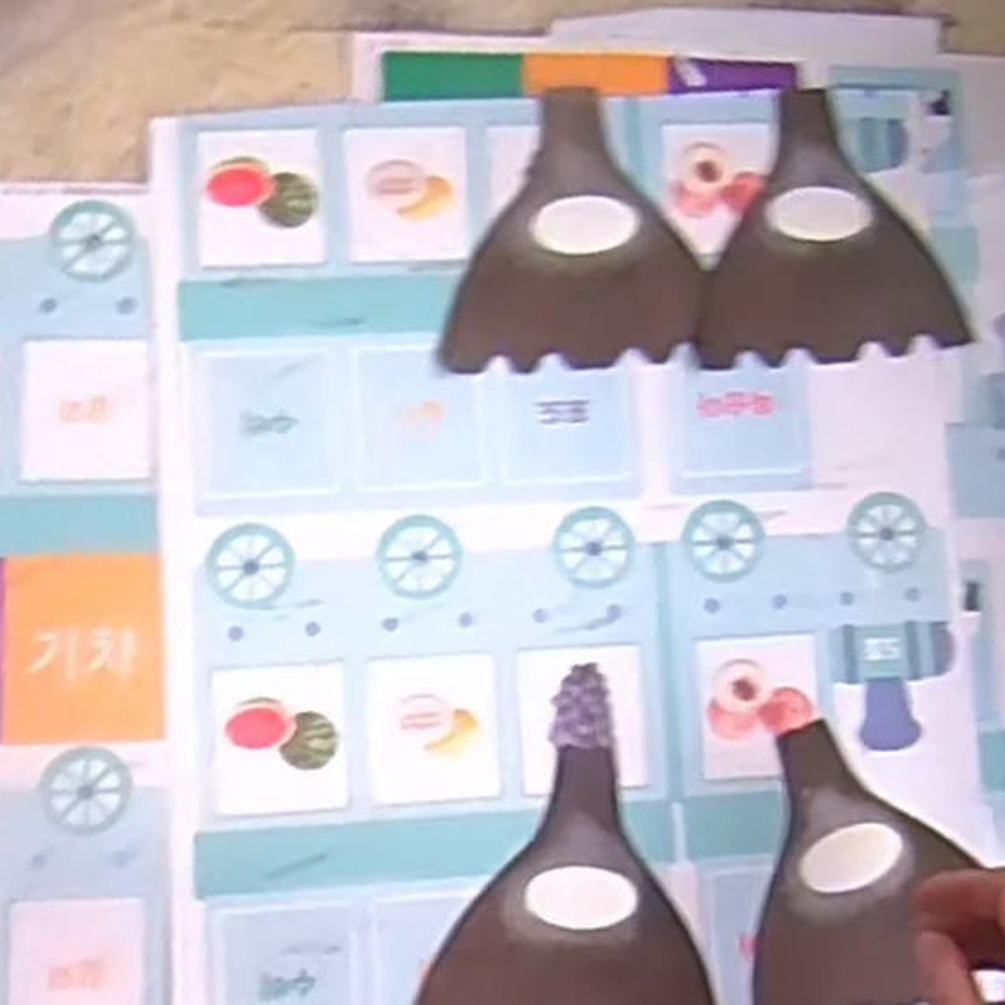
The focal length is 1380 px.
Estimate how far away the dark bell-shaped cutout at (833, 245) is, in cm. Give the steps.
Edge pixels: (821, 88), (821, 364)
Actual size ~ 13.4 cm
Apparent size = 364 - 88 = 276 px
Distance from the camera = focal length * actual size / apparent size = 1380 * 13.4 / 276 = 67.0 cm
